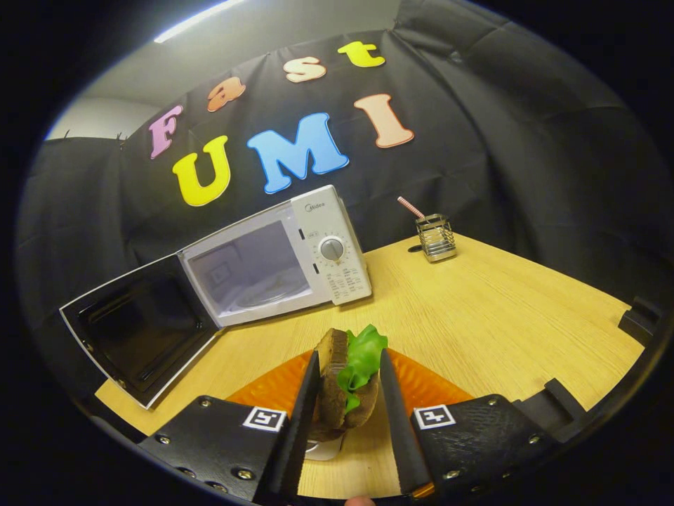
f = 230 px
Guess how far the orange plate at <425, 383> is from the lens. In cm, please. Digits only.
8.8

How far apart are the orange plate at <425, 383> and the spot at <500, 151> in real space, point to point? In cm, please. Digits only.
90.9

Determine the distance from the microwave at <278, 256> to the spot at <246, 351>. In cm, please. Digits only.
24.5

